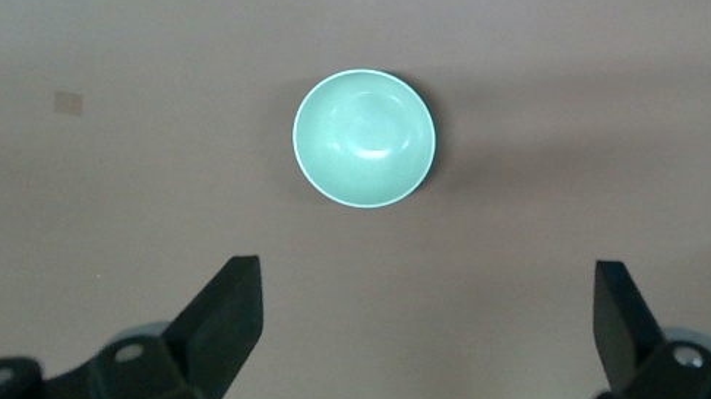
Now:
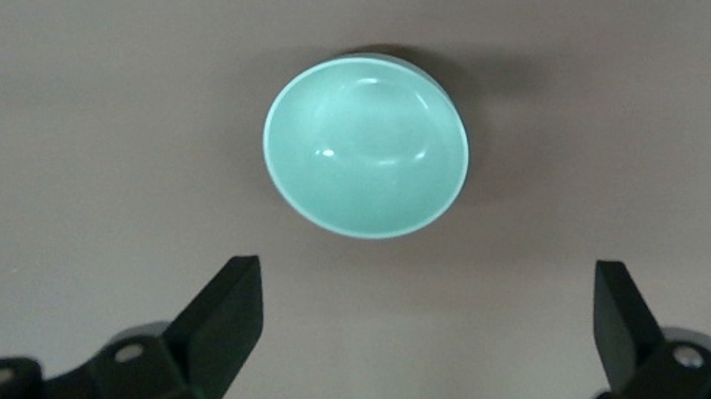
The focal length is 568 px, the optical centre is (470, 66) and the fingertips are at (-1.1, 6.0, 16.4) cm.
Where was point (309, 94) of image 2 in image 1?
[325, 101]
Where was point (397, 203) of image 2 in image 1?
[387, 181]
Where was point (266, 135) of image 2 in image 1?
[295, 132]
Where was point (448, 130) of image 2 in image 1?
[422, 124]
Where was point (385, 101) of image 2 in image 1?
[378, 106]
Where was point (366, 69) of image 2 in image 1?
[363, 82]
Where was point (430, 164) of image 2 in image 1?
[410, 150]
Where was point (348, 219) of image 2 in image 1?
[353, 195]
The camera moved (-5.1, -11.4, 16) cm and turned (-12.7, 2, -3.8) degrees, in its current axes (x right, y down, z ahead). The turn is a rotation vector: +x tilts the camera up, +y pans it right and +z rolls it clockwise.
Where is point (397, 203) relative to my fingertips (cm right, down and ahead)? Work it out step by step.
Same point in image 1: (387, 181)
Lens distortion: small
Corrected for the turn = (387, 181) rotated by (12.7, -2, 3.8) degrees = (365, 48)
Shift in y = 48 − 203 = -155 px
Pixels from centre = 48 − 66 = -18 px
Depth = (focal length × move down − pixels from centre × move ahead) / shift = (568 × (-11.4) − (-18) × 16) / (-155) = (-6475.2 − (-288)) / (-155) = -6187.2 / (-155) = 39.9 cm
Right of the camera = (x − centre x) × depth / focal length = (397 − 470) × 39.9 / 568 = -5.1 cm
Down from the camera = (y − centre y) × depth / focal length = (203 − 66) × 39.9 / 568 = 9.6 cm
Offset = (right, down, depth) − fingertips = (-5.1, 9.6, 39.9) − (-1.1, 6.0, 16.4) = (-4.0, 3.6, 23.5) cm
Between the fingers? no
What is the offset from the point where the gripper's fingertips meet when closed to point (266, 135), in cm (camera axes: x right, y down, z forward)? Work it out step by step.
Same point in image 1: (295, 132)
Lens distortion: small
Corrected for the turn = (295, 132) rotated by (12.7, -2, 3.8) degrees = (273, -7)
Shift in y = -7 − 135 = -142 px
Pixels from centre = -7 − 66 = -73 px
Depth = (focal length × move down − pixels from centre × move ahead) / shift = (568 × (-11.4) − (-73) × 16) / (-142) = (-6475.2 − (-1168)) / (-142) = -5307.2 / (-142) = 37.4 cm
Right of the camera = (x − centre x) × depth / focal length = (266 − 470) × 37.4 / 568 = -13.4 cm
Down from the camera = (y − centre y) × depth / focal length = (135 − 66) × 37.4 / 568 = 4.5 cm
Offset = (right, down, depth) − fingertips = (-13.4, 4.5, 37.4) − (-1.1, 6.0, 16.4) = (-12.3, -1.5, 21.0) cm
Between the fingers? no
